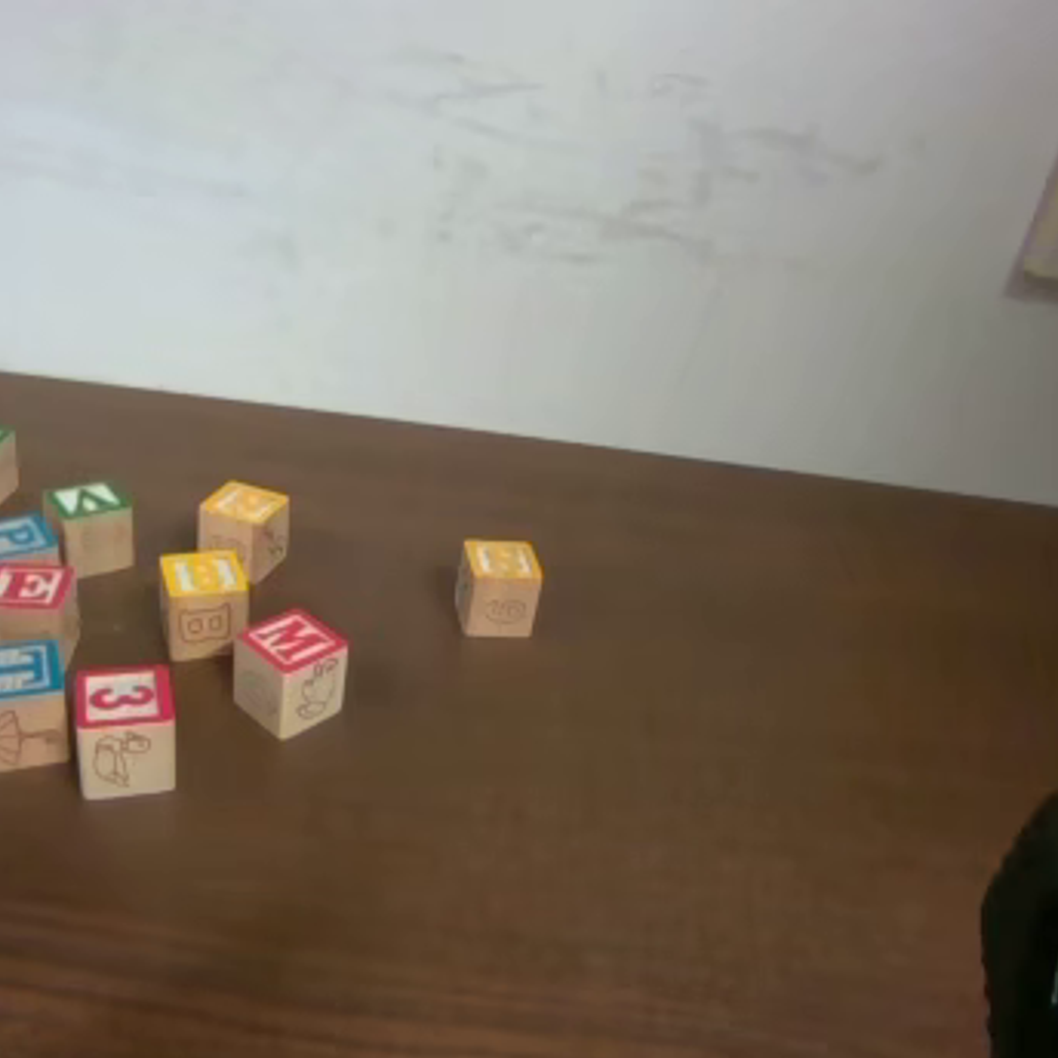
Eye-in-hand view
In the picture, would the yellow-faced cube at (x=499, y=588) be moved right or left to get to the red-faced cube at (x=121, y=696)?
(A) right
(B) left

(B) left

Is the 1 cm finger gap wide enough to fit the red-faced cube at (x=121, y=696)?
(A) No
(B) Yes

(A) No

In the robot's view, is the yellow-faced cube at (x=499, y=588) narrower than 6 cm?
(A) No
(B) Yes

(B) Yes

